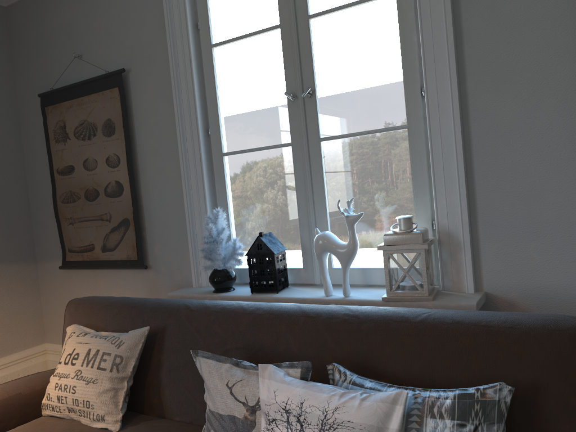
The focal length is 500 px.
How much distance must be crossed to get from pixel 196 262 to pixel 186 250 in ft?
0.37

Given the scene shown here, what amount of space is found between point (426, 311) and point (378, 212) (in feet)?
2.33

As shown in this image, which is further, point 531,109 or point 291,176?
point 291,176

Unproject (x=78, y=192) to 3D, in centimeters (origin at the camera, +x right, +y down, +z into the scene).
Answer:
(-129, -13, 307)

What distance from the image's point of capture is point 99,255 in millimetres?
3035

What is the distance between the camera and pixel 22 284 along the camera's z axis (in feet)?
10.9

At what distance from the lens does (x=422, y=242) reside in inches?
74.3

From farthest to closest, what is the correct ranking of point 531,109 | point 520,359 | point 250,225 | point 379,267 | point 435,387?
point 250,225, point 379,267, point 531,109, point 435,387, point 520,359

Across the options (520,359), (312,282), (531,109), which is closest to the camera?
(520,359)

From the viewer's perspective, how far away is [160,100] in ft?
8.92

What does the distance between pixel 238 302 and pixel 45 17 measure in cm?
241

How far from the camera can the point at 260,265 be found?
2.30 metres

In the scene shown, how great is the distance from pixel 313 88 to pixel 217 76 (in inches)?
22.3

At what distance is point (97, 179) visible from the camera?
9.76 feet

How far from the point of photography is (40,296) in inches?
135

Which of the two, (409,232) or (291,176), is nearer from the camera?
(409,232)

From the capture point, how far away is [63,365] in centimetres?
200

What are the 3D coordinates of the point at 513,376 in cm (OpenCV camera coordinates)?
(60, 43, 132)

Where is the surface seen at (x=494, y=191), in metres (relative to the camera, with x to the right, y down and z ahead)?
(0.78, -0.08, 1.89)

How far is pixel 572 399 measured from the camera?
4.13 feet

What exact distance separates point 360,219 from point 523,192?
0.68 metres

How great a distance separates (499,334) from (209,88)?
1.85 metres

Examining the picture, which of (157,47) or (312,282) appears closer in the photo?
(312,282)
